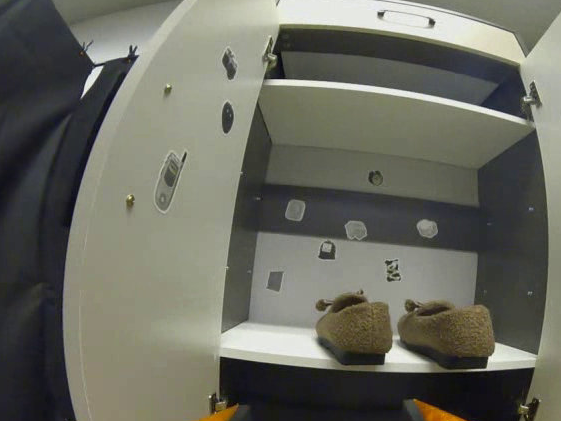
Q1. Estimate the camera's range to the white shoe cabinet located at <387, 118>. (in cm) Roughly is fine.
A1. Somewhere near 54 cm.

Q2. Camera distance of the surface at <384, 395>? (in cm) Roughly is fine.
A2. About 53 cm from the camera.

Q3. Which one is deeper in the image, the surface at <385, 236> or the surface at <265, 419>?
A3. That's the surface at <385, 236>.

